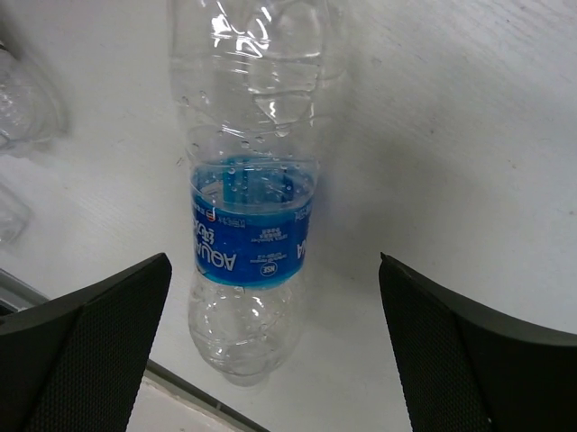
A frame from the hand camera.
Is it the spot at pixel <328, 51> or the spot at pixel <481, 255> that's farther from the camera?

the spot at pixel <481, 255>

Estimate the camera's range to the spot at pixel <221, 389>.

0.320m

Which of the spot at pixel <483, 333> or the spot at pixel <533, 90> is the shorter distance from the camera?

the spot at pixel <483, 333>

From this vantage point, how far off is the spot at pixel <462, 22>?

0.141m

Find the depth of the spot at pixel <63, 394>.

0.080m

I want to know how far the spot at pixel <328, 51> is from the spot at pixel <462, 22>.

0.056m

